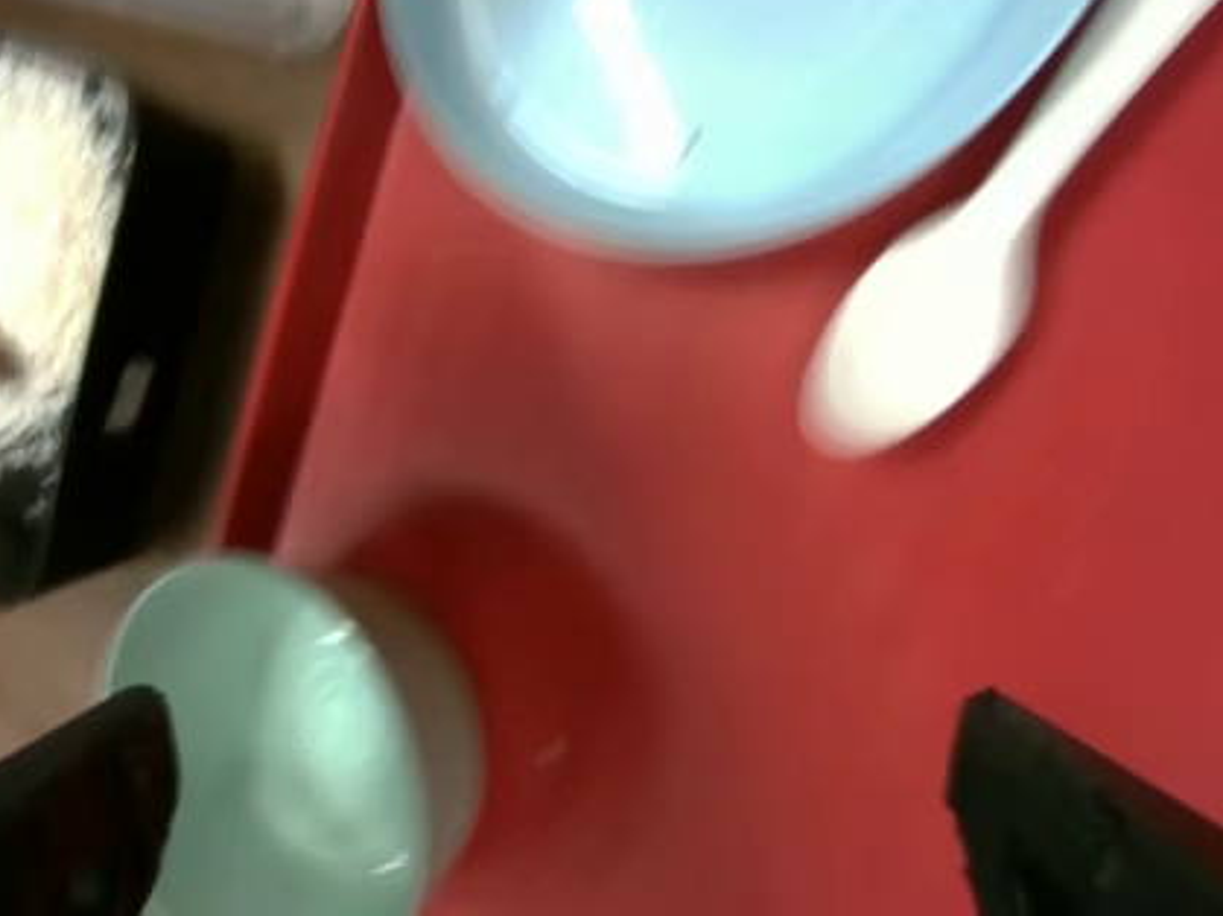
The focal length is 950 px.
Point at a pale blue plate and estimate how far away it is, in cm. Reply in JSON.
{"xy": [704, 42], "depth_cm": 23.3}
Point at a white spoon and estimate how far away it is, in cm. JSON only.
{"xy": [932, 313], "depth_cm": 20.1}
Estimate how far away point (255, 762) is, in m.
0.30
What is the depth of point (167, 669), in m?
0.28
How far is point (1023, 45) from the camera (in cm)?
19.0
